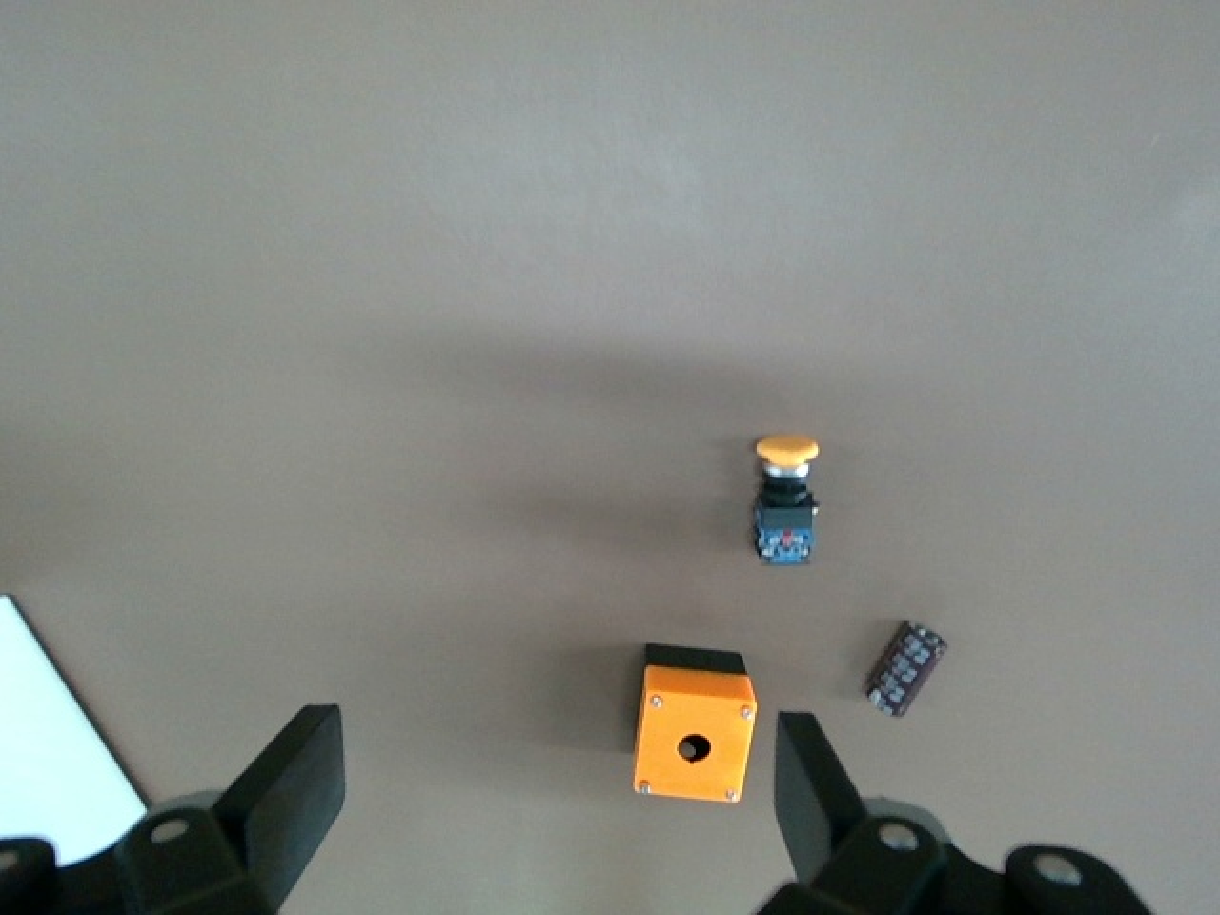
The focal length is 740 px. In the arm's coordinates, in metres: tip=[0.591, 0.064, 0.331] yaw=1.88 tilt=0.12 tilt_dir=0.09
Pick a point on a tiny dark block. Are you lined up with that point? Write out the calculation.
Tiny dark block: at (904, 668)
Spot straight below the gripper: (606, 434)
Error right in the picture ≈ 0.202 m
Error up in the picture ≈ -0.161 m
Picture right, in the arm's axes = (cos(yaw), sin(yaw)) = (cos(1.88), sin(1.88)) = (-0.304, 0.953)
Picture up, in the arm's axes = (-sin(yaw), cos(yaw)) = (-0.953, -0.304)
Move = error right × picture right + error up × picture up = 0.202 × (-0.304, 0.953) + (-0.161) × (-0.953, -0.304) = (0.092, 0.241) m
Target = tip + move = (0.591, 0.064) + (0.092, 0.241) = (0.683, 0.305) m
Distance to move = √(0.092² + 0.241²) = 0.258 m
Lined up (within 0.02 m)? 0.258 ≥ 0.02, so no
